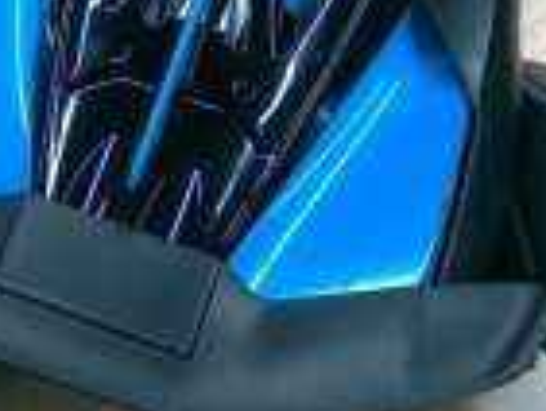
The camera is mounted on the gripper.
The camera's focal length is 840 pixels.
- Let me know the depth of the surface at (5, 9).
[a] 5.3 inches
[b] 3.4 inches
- b
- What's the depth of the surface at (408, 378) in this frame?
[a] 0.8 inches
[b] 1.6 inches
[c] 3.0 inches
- c
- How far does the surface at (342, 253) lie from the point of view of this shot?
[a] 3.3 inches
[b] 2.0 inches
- a
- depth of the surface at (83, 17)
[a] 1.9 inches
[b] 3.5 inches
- b
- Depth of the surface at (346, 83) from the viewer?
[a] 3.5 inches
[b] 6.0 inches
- a
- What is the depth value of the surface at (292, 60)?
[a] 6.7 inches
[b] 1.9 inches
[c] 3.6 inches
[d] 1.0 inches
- c
